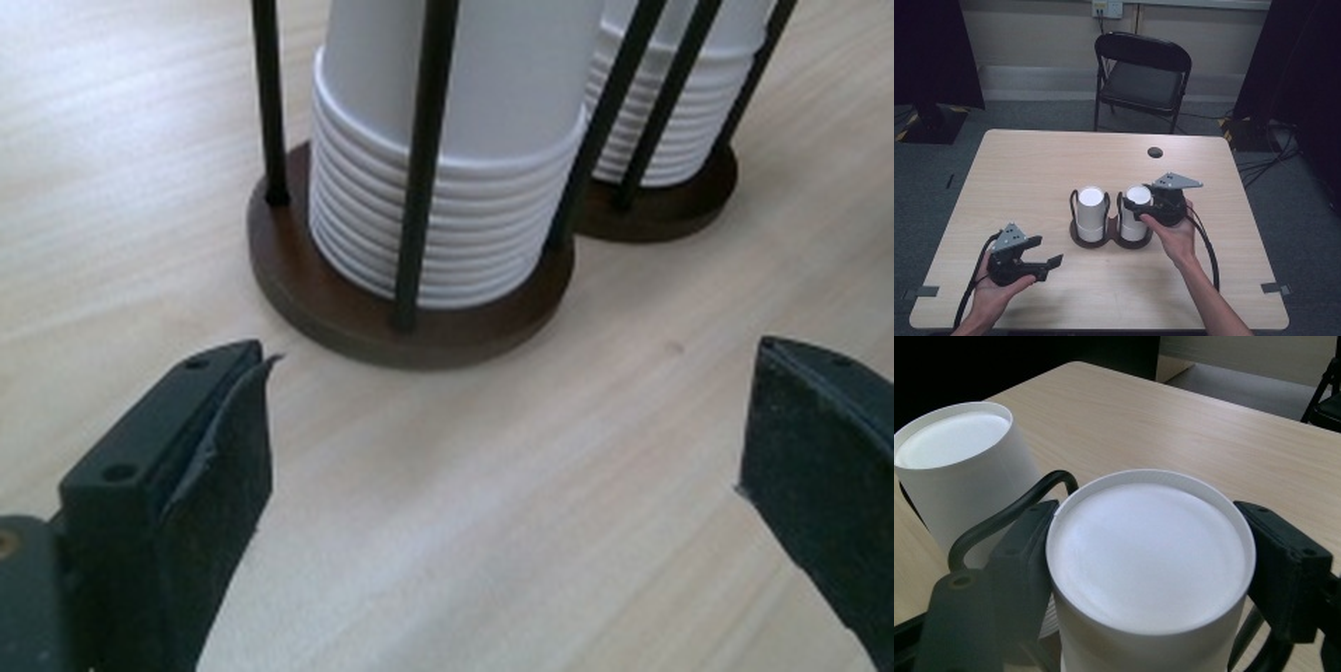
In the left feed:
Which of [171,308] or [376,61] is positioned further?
[171,308]

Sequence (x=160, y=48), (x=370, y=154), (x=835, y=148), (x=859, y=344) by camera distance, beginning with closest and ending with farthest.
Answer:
(x=370, y=154) < (x=859, y=344) < (x=160, y=48) < (x=835, y=148)

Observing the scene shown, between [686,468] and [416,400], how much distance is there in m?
0.079

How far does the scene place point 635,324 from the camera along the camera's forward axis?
24.1 cm

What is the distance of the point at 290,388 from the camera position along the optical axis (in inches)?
7.96

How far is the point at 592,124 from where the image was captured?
20.5 cm

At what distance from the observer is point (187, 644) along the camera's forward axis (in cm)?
7.1

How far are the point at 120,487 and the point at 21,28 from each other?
30.5 centimetres

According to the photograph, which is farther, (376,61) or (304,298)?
(304,298)

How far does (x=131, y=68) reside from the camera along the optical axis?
287mm

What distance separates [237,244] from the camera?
0.234 meters

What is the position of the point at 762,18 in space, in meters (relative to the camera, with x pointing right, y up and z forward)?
(0.104, 0.104, 0.237)

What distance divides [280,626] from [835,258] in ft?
0.804

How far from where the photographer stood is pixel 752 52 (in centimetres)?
24.6

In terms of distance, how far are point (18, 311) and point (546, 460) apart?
0.155 meters

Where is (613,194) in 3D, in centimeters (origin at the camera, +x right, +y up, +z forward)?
(6.0, 5.1, 26.3)

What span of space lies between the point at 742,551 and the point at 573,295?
96 millimetres

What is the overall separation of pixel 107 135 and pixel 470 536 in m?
0.193

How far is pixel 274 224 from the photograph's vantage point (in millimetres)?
227

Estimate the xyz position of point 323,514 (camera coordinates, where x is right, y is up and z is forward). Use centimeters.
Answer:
(-3.1, -4.5, 18.0)

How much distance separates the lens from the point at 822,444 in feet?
0.273

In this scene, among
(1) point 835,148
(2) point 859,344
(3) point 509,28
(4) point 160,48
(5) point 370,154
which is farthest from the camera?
(1) point 835,148
